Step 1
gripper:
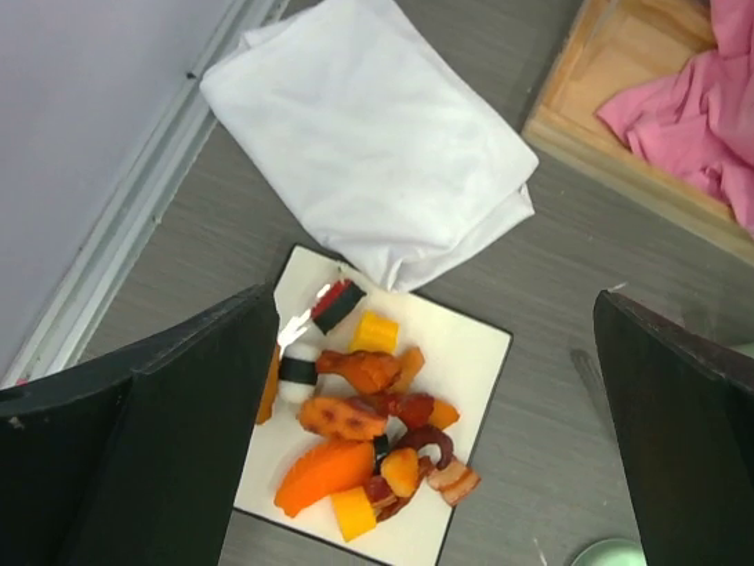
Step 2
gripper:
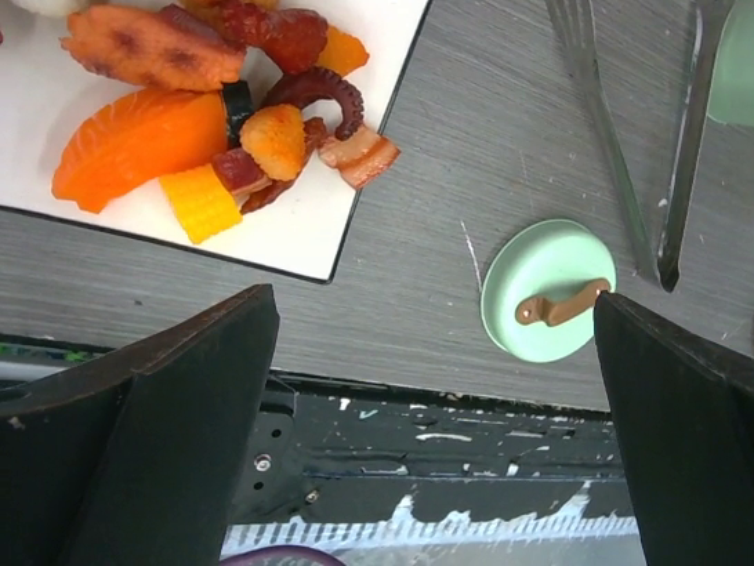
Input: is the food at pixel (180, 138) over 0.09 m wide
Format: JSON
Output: {"value": false}
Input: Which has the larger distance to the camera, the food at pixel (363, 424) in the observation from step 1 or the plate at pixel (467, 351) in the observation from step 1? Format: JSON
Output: {"value": "plate"}
